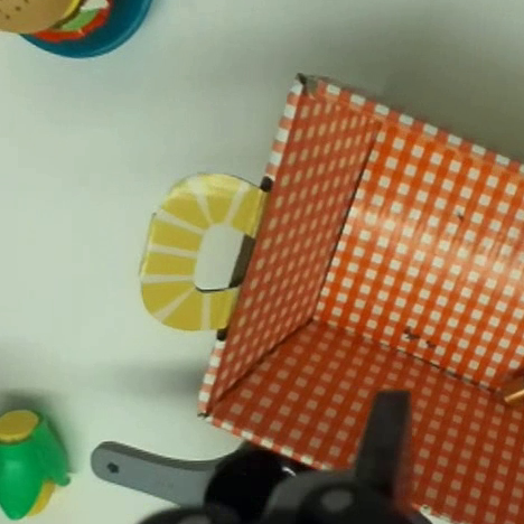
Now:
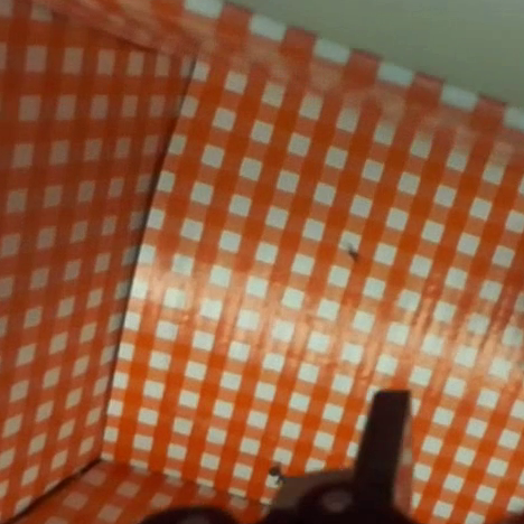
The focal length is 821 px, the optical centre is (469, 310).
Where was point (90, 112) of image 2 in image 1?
[344, 146]
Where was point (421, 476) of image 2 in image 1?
[487, 338]
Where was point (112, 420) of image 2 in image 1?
[322, 298]
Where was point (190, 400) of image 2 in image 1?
[366, 289]
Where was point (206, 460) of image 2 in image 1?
[369, 323]
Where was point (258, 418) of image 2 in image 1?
[400, 301]
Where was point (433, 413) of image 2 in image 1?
[496, 304]
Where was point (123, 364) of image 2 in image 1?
[333, 268]
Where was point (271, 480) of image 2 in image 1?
[404, 336]
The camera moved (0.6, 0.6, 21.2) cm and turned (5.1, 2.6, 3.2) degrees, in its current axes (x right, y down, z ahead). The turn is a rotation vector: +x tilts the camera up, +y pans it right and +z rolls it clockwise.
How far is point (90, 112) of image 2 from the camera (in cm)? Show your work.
Same point in image 1: (344, 146)
Lens distortion: small
Without the rotation = (344, 146) rotated by (-5.1, -2.6, -3.2) degrees = (301, 228)
Parallax in x = 301 − 90 = 211 px
Pixels from centre = 301 − 469 = -168 px
Depth = (focal length × move right − pixels from centre × move ahead) / parallax = (821 × 0.6 − (-168) × 21.2) / 211 = (492.6 − (-3561.6)) / 211 = 4054.2 / 211 = 19.2 cm
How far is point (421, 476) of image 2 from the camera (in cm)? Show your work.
Same point in image 1: (487, 338)
Lens distortion: small
Without the rotation = (487, 338) rotated by (-5.1, -2.6, -3.2) degrees = (453, 412)
Parallax in y = 412 − 476 = -64 px
Pixels from centre = 412 − 310 = 102 px
Depth = (focal length × move down − pixels from centre × move ahead) / parallax = (821 × 0.6 − 102 × 21.2) / (-64) = (492.6 − 2162.4) / (-64) = -1669.8 / (-64) = 26.1 cm
